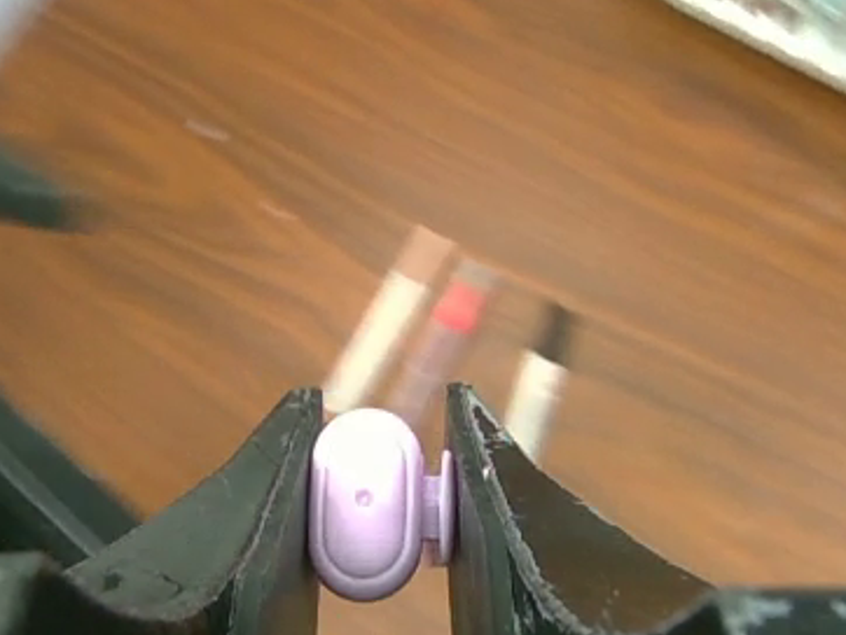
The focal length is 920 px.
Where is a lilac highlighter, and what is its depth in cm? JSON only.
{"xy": [377, 503], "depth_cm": 11.1}
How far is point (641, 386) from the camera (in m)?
0.457
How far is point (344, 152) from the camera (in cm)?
55.2
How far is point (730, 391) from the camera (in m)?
0.444
